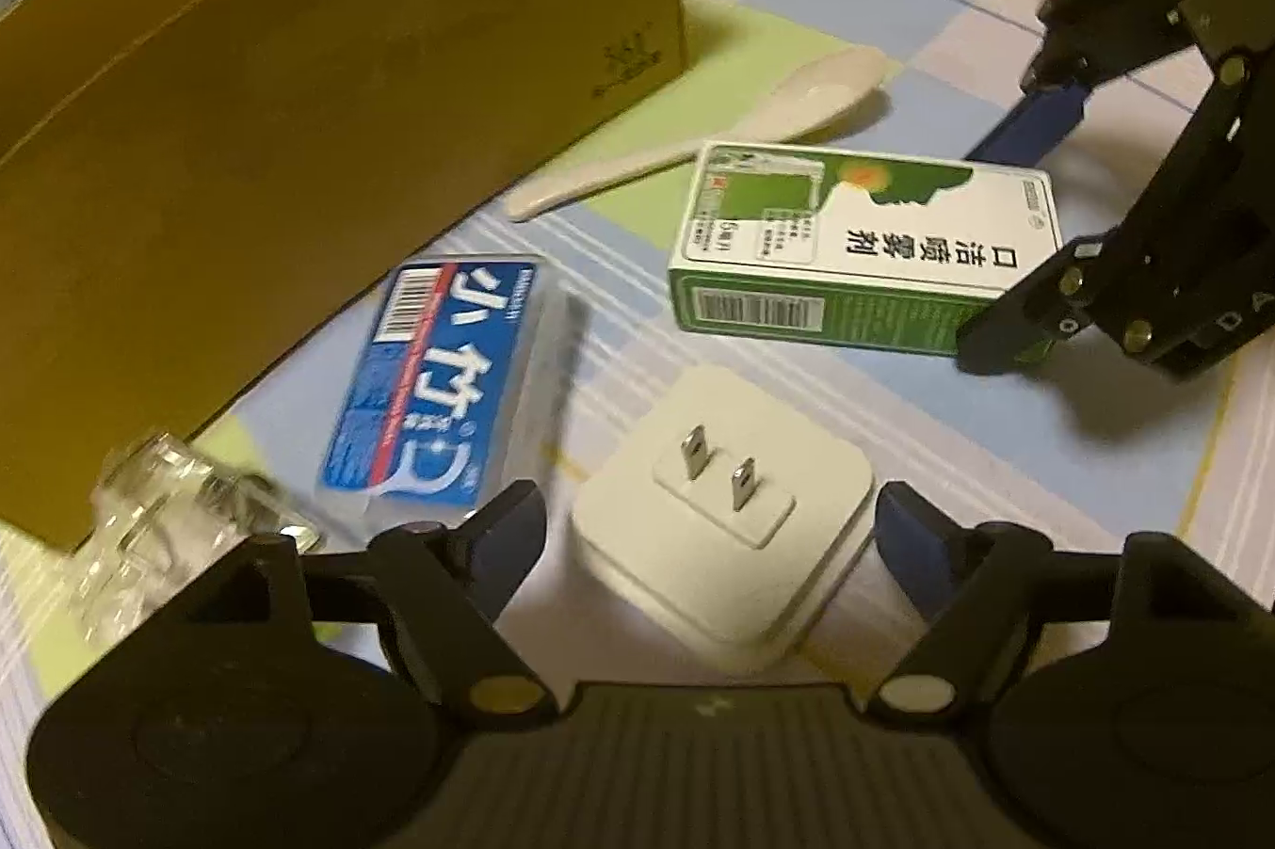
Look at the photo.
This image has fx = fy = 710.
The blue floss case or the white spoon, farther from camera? white spoon
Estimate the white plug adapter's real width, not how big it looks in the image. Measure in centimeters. 7.4
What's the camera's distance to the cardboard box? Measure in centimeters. 18.2
